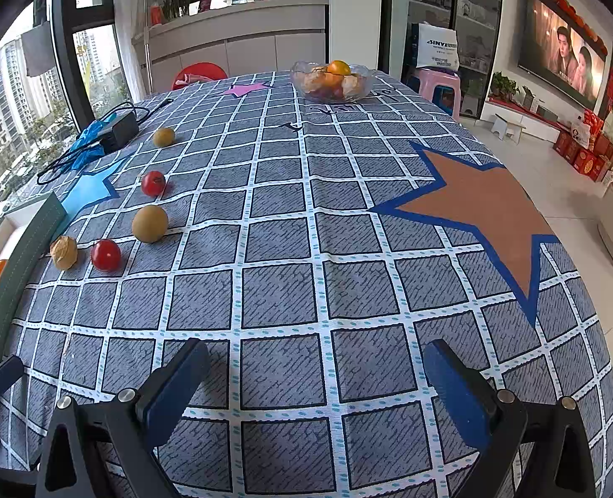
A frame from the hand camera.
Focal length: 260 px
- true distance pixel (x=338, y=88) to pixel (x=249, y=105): 13.0 cm
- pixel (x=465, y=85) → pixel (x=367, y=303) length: 228.9 cm
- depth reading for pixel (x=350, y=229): 15.8 cm
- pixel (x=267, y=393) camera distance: 9.8 cm
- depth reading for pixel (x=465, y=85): 149.1 cm
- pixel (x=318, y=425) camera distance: 8.8 cm
